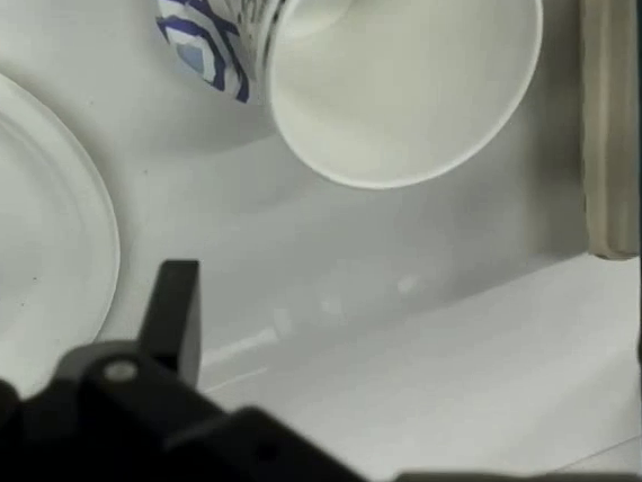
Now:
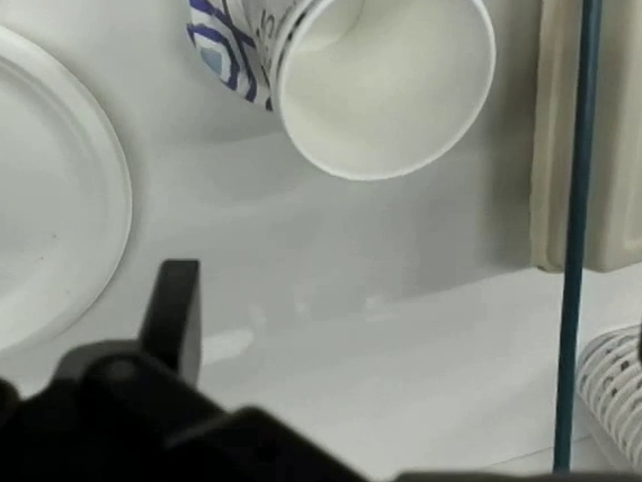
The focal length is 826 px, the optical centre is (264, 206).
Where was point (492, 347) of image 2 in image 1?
[547, 345]
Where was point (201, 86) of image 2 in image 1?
[182, 89]
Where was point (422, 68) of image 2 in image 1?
[448, 42]
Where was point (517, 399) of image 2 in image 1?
[579, 397]
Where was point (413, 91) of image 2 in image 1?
[439, 72]
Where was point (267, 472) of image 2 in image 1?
on the gripper
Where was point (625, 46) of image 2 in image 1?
out of view
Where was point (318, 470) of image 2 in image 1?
on the gripper
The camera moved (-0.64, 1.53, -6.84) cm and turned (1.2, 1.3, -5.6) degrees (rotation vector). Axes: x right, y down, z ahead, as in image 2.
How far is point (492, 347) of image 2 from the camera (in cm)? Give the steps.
In image 1: (547, 345)
Lens distortion: small
Without the rotation = (547, 345) rotated by (-1.2, -1.3, 5.6) degrees = (512, 388)
Disparity in y = 388 − 347 = 41 px
Pixels from centre = 388 − 206 = 182 px
Depth = (focal length × move down − pixels from centre × move ahead) / disparity = (826 × 1.53 − 182 × (-6.84)) / 41 = (1263.78 − (-1244.88)) / 41 = 2508.66 / 41 = 61.2 cm
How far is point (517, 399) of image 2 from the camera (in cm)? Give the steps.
In image 1: (579, 397)
Lens distortion: small
Without the rotation = (579, 397) rotated by (-1.2, -1.3, 5.6) degrees = (539, 443)
Disparity in y = 443 − 399 = 44 px
Pixels from centre = 443 − 206 = 237 px
Depth = (focal length × move down − pixels from centre × move ahead) / disparity = (826 × 1.53 − 237 × (-6.84)) / 44 = (1263.78 − (-1621.08)) / 44 = 2884.86 / 44 = 65.6 cm
